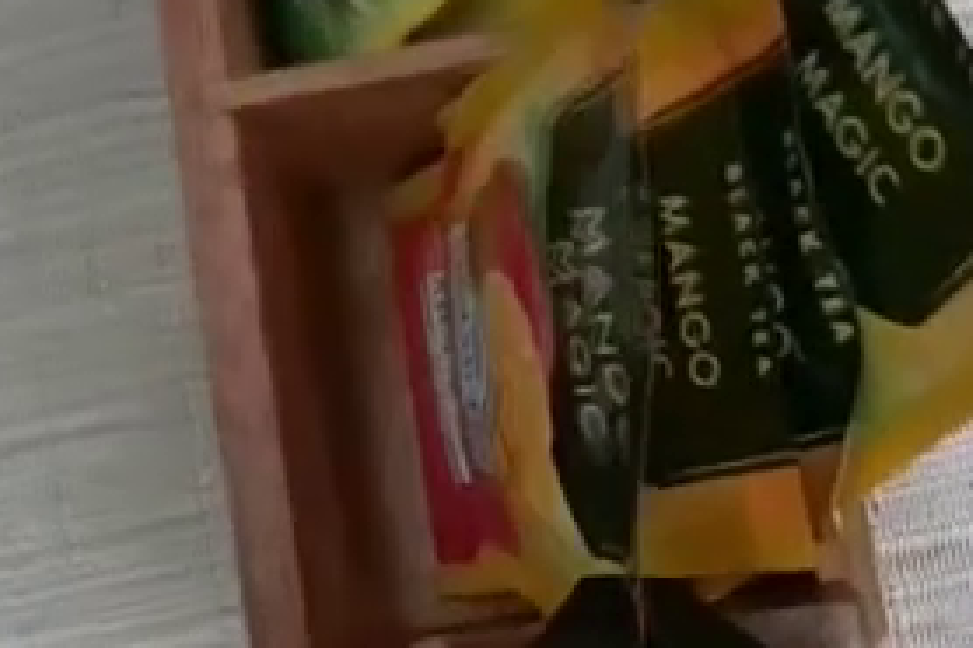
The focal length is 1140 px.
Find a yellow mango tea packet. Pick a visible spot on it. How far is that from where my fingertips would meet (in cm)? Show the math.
Where the fingertips would meet: pixel (649, 621), depth ≈ 10.9 cm
Yellow mango tea packet: pixel (722, 499), depth ≈ 12.3 cm
Ahead = object depth − fingertip depth = 12.3 − 10.9 = 1.4 cm
Right of the fingertips ≈ 0.9 cm
Down from the fingertips ≈ -1.1 cm
Straight-line distance = √(ahead² + right² + down²) = √(1.4² + 0.9² + (-1.1)²) = 2.0 cm
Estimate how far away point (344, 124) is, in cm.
15.2
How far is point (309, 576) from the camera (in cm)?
14.3
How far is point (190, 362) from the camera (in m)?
0.194
